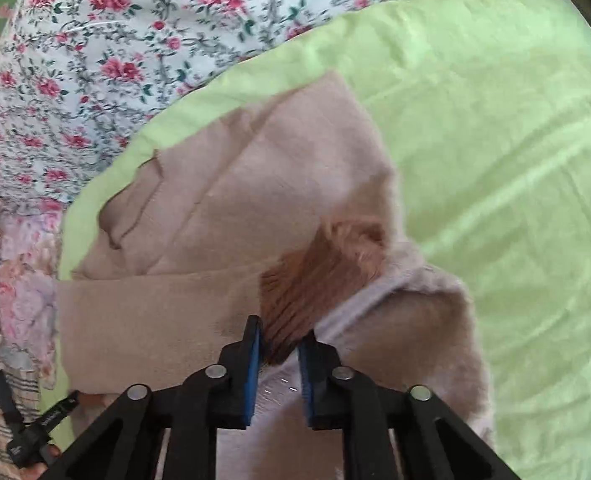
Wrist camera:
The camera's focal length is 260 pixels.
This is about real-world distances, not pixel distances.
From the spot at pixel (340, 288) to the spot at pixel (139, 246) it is 20.5 cm.
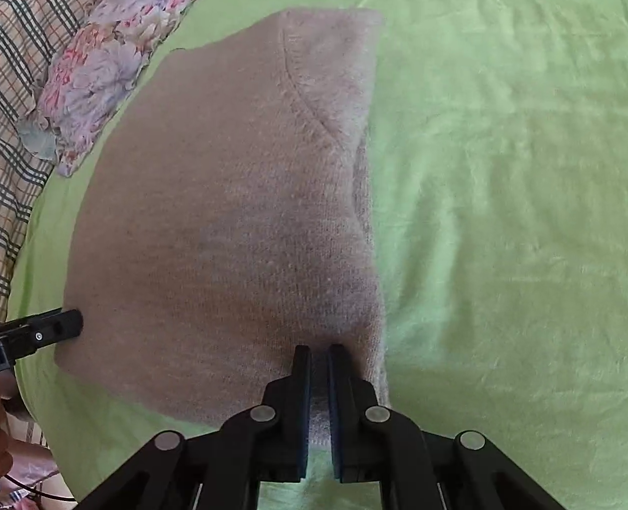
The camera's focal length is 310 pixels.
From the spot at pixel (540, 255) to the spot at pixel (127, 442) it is 26.4 cm.
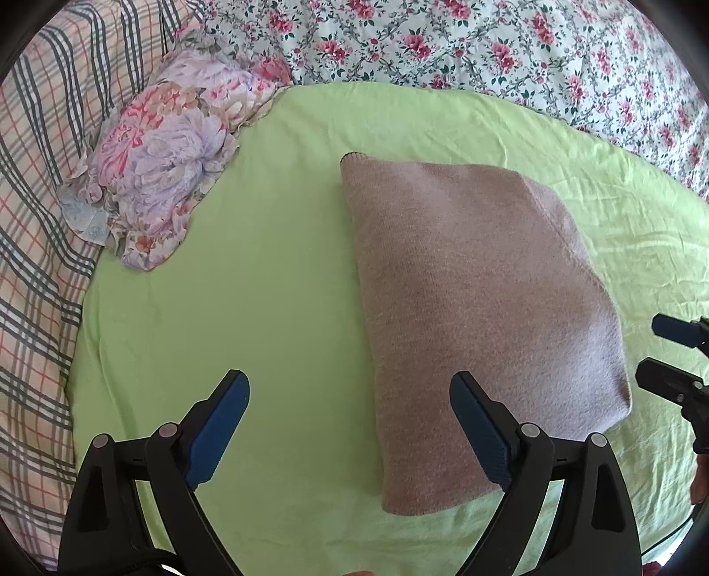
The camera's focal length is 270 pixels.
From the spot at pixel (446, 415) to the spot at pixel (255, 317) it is 18.3 cm.
